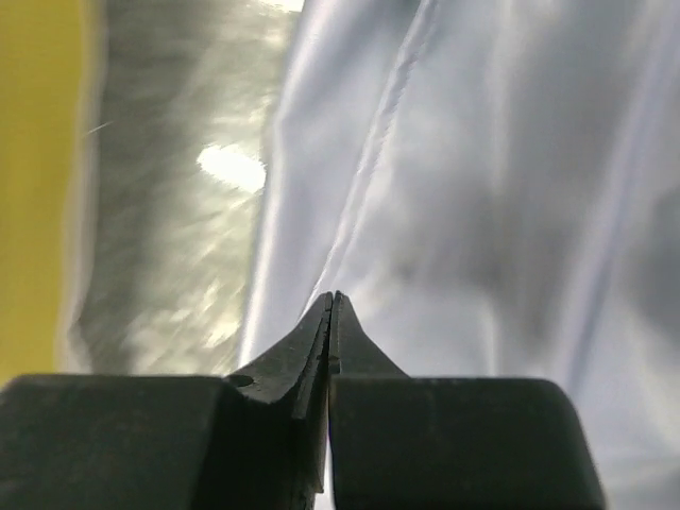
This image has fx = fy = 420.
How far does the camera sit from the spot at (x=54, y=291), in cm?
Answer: Estimated at 18.7 centimetres.
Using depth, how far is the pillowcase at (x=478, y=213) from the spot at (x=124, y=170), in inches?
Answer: About 5.8 inches apart.
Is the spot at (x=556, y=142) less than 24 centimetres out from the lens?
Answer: yes
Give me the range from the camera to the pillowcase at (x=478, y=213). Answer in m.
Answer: Depth: 0.166 metres.
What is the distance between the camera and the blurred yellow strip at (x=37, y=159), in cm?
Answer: Maybe 15.9 centimetres.
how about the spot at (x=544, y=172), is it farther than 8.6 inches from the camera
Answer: no
